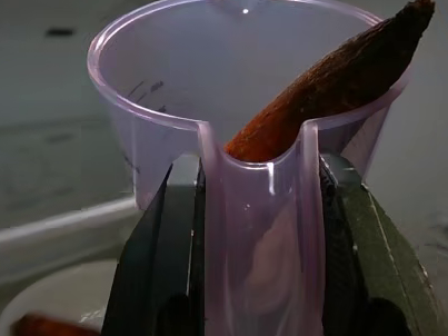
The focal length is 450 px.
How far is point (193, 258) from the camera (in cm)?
6.9
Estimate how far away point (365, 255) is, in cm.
6.8
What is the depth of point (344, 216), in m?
0.07
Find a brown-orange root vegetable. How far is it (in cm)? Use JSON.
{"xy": [335, 87], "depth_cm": 11.1}
